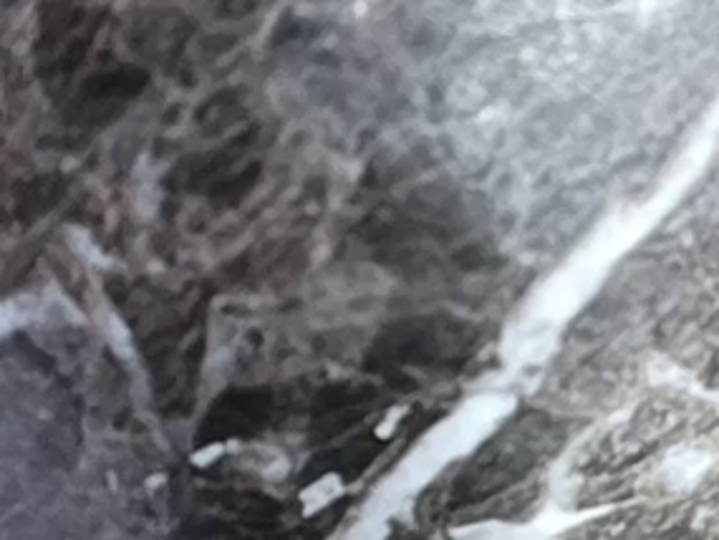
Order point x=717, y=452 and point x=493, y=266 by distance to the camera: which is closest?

Point x=493, y=266.

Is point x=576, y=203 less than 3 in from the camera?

Yes.

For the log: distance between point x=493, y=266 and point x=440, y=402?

0.6 in.

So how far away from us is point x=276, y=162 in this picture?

2.2 in.

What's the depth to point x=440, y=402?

2.8 in.

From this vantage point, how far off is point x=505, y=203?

2.4 in.

